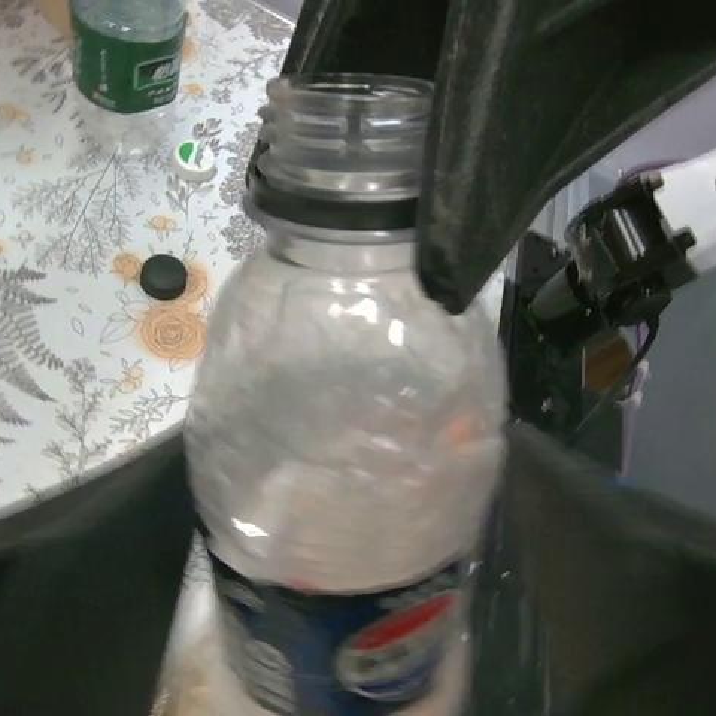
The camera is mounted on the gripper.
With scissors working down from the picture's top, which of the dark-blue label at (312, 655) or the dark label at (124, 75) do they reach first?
The dark label

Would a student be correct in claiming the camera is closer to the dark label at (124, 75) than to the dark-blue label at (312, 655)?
No

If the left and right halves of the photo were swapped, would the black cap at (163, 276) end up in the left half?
No

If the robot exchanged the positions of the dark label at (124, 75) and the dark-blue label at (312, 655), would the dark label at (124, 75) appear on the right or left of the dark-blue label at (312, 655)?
Right

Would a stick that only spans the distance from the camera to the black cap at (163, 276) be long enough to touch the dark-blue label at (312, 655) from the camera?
Yes

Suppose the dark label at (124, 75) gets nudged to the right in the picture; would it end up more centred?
Yes

